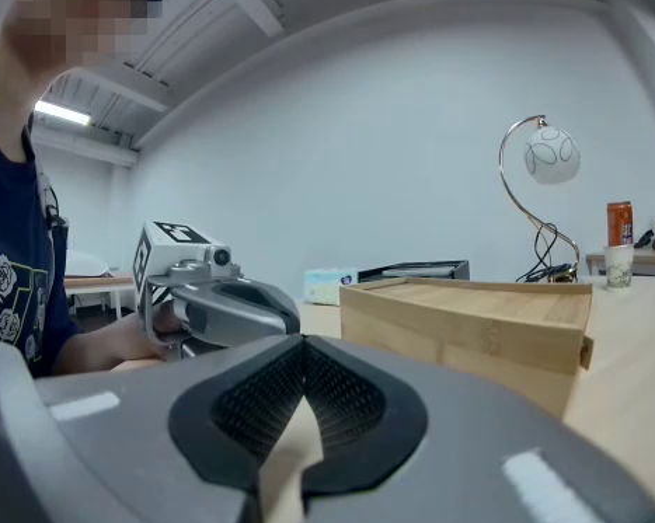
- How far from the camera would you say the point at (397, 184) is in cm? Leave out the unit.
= 118.1
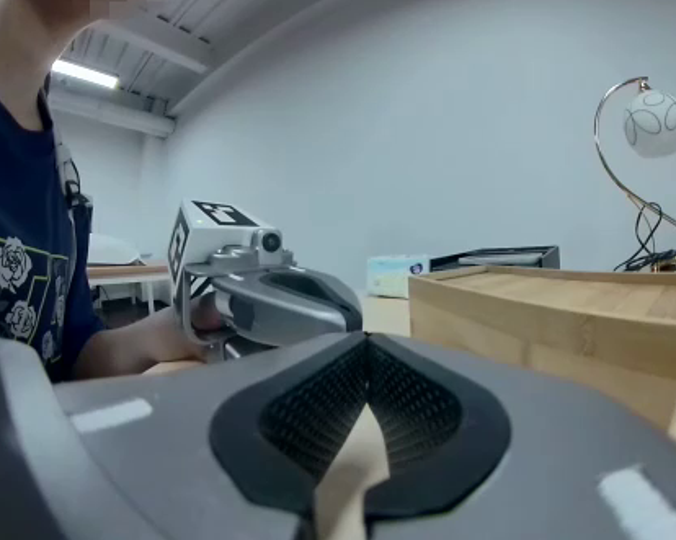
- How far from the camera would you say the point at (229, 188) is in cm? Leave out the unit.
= 214.7
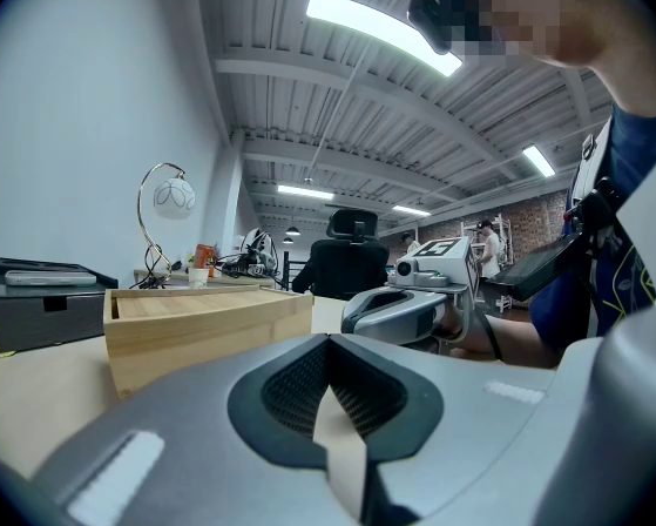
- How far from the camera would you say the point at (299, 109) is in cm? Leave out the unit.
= 180.3
